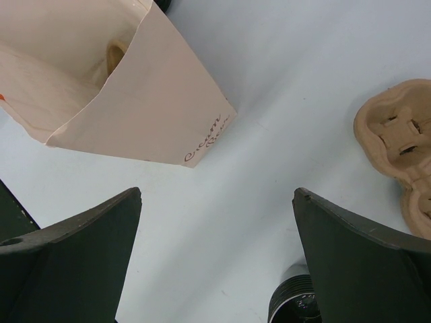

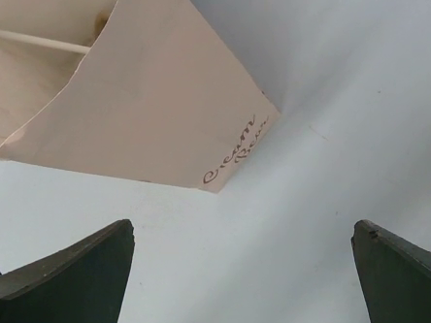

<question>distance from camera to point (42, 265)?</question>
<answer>10.1 centimetres.</answer>
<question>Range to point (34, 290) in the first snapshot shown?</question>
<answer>6.5 centimetres.</answer>
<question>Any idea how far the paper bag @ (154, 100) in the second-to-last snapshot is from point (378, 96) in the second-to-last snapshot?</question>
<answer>26.1 centimetres.</answer>
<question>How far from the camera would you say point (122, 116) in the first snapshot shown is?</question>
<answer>18.8 centimetres.</answer>
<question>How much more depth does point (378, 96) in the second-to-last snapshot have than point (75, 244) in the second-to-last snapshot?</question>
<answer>22.4 centimetres.</answer>
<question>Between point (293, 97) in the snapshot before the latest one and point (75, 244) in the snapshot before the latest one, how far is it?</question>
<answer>36.6 centimetres.</answer>
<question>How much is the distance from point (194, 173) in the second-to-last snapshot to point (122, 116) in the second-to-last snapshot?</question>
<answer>23.5 centimetres.</answer>
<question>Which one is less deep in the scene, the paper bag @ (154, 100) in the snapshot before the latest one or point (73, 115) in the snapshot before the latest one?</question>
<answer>The paper bag @ (154, 100) in the snapshot before the latest one.</answer>
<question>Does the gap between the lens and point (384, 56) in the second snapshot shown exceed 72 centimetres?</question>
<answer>Nope.</answer>
